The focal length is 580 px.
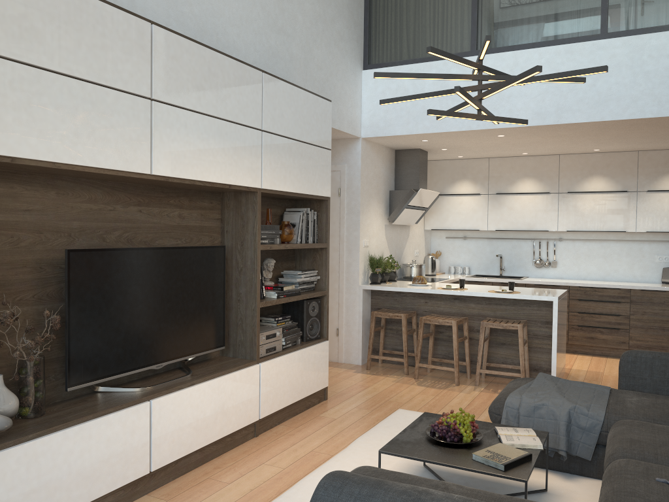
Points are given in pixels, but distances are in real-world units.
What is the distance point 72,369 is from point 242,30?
8.72 ft

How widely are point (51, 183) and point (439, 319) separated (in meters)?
3.67

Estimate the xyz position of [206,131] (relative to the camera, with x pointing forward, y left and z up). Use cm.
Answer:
(339, 75, 70)

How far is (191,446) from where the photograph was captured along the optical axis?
11.0 feet

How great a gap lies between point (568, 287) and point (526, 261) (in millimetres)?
865

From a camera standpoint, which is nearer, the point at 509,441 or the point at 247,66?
the point at 509,441

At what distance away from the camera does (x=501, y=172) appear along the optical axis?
7.46 m

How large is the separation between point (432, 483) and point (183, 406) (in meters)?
1.58

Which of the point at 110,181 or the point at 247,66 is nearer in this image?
the point at 110,181

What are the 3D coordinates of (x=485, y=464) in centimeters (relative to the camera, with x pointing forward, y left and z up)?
(268, -70, -99)

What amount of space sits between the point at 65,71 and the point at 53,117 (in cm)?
22

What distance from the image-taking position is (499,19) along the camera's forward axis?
545 cm

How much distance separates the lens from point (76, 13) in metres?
2.59

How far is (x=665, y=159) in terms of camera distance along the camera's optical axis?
661 cm

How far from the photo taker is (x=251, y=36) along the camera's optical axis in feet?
14.2

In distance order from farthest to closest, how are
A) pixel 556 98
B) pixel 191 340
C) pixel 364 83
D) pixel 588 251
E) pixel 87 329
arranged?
1. pixel 588 251
2. pixel 364 83
3. pixel 556 98
4. pixel 191 340
5. pixel 87 329

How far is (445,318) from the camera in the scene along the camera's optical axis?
220 inches

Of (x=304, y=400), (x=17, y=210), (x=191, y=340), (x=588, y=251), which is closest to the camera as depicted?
(x=17, y=210)

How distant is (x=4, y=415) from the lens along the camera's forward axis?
8.25ft

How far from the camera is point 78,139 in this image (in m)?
2.62

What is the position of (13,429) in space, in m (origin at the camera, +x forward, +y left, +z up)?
(2.53, 1.40, -0.78)

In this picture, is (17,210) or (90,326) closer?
(17,210)

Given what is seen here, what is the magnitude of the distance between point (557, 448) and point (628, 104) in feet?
10.3
